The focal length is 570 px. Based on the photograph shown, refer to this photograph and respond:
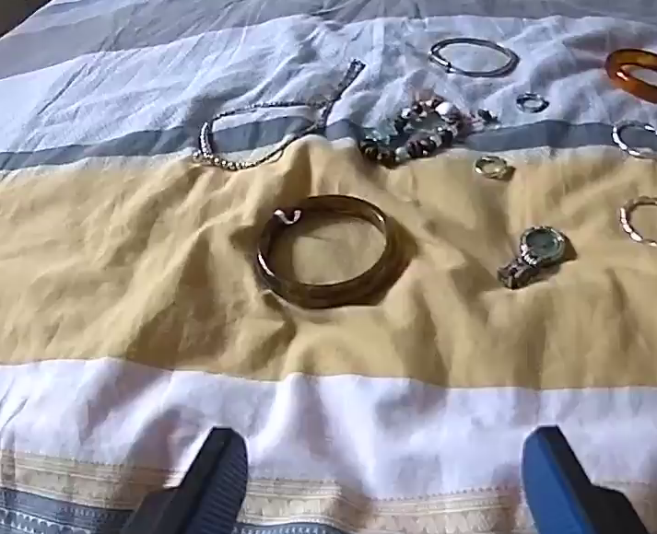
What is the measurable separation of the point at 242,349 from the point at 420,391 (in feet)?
0.300

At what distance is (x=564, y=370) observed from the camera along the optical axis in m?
0.223

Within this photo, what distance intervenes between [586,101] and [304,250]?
225mm

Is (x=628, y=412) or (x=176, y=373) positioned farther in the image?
(x=176, y=373)

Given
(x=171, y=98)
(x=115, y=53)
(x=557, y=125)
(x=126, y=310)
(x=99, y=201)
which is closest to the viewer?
(x=126, y=310)

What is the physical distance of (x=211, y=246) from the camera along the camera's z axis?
310 millimetres

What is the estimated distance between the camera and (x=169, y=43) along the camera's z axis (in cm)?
53.7

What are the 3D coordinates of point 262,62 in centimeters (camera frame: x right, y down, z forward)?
(-5.9, -17.5, 46.1)

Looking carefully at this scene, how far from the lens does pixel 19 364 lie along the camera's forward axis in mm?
285

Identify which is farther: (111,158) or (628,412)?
(111,158)

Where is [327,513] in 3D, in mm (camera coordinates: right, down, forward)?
(-2, 93, 201)

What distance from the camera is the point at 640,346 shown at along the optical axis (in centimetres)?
22.1

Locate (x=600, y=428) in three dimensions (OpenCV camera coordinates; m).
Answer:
(0.108, 0.065, 0.202)

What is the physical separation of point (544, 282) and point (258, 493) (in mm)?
163

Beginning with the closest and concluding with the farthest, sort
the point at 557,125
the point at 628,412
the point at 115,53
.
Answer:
the point at 628,412
the point at 557,125
the point at 115,53

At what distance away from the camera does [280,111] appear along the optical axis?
39.7cm

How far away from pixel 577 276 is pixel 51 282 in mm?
302

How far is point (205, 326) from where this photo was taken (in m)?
0.281

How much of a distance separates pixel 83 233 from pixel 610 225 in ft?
1.054

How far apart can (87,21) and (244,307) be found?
594 mm

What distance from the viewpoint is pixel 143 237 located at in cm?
33.9

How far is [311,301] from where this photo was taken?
0.904 ft

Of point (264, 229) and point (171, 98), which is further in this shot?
point (171, 98)
